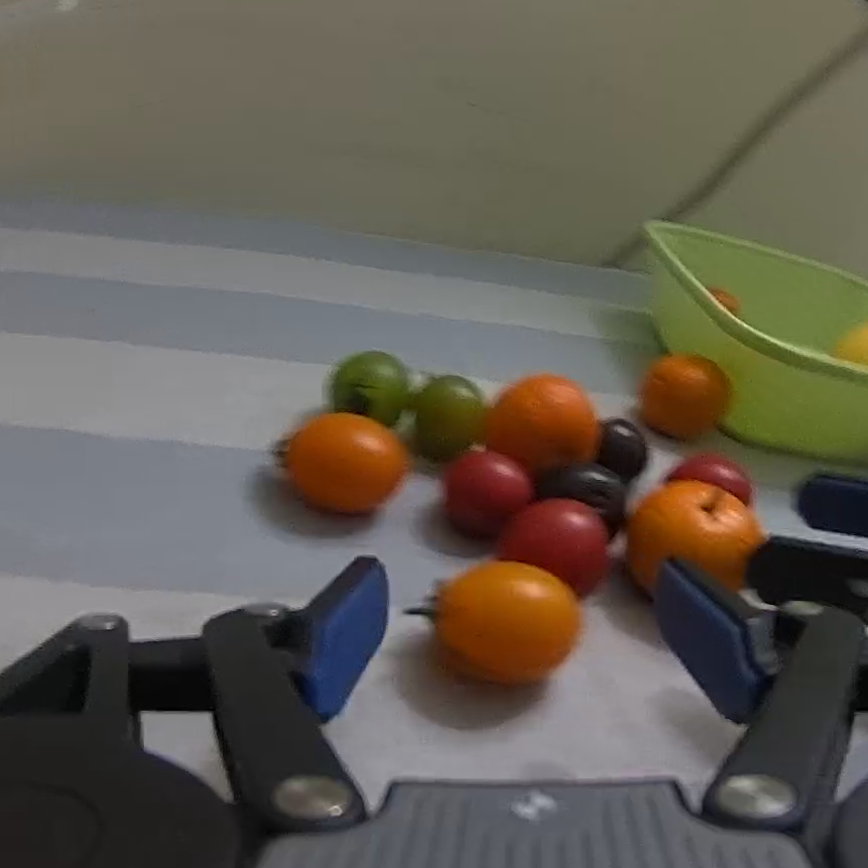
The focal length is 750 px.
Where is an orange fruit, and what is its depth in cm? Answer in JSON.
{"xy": [540, 421], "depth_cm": 23.4}
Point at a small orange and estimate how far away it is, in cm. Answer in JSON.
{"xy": [679, 399], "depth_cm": 29.9}
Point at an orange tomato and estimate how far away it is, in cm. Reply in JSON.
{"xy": [697, 522], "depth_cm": 20.9}
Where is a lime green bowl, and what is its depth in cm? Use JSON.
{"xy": [797, 399], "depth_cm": 30.3}
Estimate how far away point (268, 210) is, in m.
0.426
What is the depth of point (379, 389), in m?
0.238
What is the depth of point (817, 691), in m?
0.076
